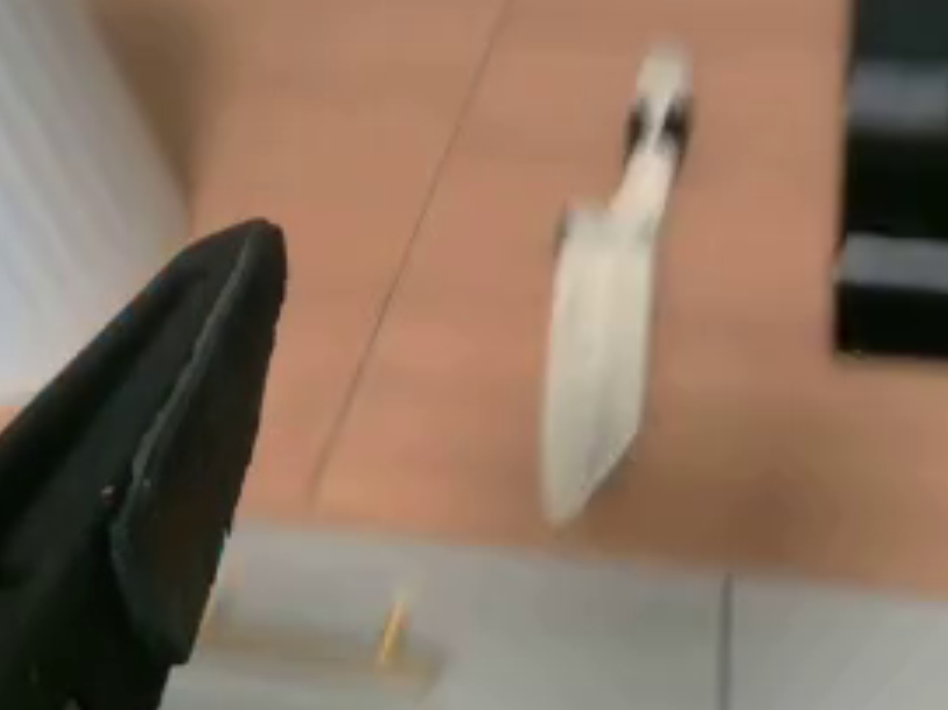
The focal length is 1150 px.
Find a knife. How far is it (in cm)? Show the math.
Location: (610, 232)
Edges: (554, 276), (650, 292)
Span in the image = √((650 − 554)² + (292 − 276)²) = 97 px
Real span ≈ 4.3 cm
Depth = focal length × real span ÷ span in the image = 1150 × 4.3 ÷ 97 = 51.0 cm
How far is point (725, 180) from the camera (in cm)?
56.2
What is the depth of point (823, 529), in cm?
43.7
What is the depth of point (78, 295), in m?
0.463
